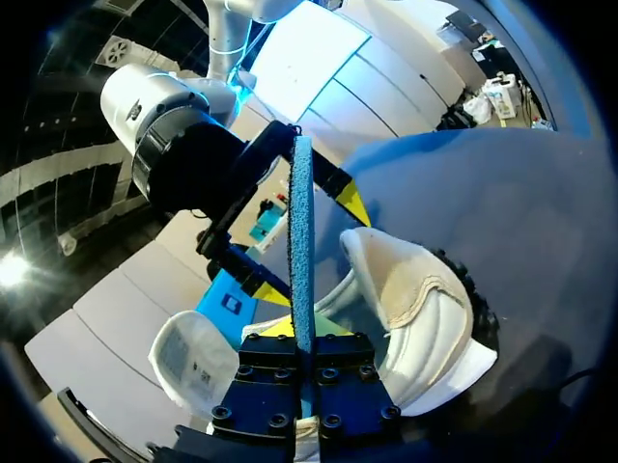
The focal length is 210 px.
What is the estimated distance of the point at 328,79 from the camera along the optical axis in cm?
121.4

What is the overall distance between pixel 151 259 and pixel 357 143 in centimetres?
273.6

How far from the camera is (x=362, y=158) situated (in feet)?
2.215

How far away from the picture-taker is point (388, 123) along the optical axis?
1815 millimetres

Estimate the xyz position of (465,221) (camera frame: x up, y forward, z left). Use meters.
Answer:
(0.016, 0.165, -0.165)

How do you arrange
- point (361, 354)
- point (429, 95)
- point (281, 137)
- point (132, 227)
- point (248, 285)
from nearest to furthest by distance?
point (361, 354), point (281, 137), point (248, 285), point (429, 95), point (132, 227)

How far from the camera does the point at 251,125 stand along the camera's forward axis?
201.0 cm

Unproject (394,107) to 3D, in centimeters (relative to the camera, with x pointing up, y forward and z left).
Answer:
(136.4, 170.5, -92.1)

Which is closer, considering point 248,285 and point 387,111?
point 248,285

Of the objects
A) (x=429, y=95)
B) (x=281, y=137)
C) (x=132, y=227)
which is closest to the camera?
(x=281, y=137)

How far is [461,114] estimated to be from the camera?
52.00 inches

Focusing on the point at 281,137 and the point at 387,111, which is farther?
the point at 387,111

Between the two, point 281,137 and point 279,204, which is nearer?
point 281,137

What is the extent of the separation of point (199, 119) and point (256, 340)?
0.392 feet

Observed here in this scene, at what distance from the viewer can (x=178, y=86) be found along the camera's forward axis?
5.07 inches

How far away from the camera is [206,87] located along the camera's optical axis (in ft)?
0.693

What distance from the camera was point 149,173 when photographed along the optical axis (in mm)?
80

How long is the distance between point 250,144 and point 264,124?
224.4 centimetres

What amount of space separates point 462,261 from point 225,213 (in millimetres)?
215

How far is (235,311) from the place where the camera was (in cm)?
49.3

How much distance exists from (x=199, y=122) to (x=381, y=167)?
1.517 feet

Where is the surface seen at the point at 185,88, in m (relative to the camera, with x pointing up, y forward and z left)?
(0.145, 0.134, 0.119)

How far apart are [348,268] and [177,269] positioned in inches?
98.92
